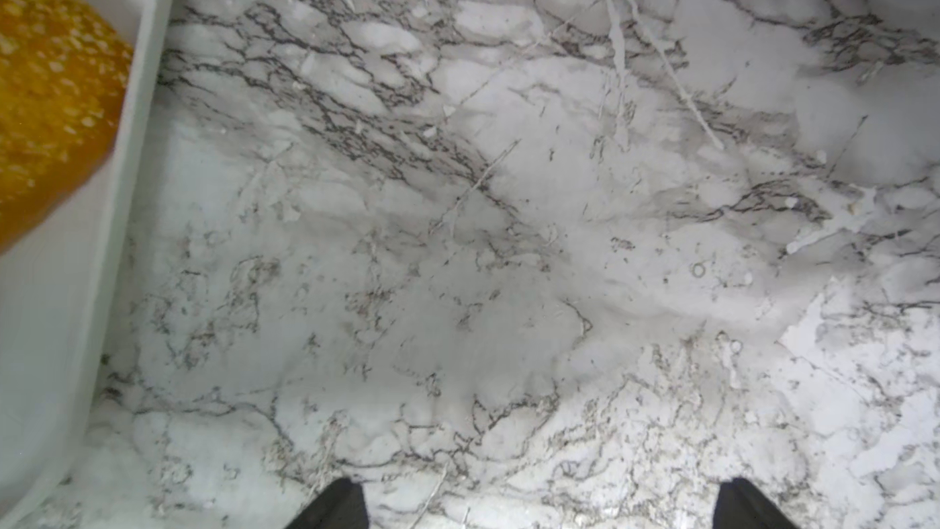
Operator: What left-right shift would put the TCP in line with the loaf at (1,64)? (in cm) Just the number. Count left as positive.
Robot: 13.0
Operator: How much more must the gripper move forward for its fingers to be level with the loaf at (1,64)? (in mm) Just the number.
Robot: 55
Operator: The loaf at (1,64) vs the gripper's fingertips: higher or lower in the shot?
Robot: higher
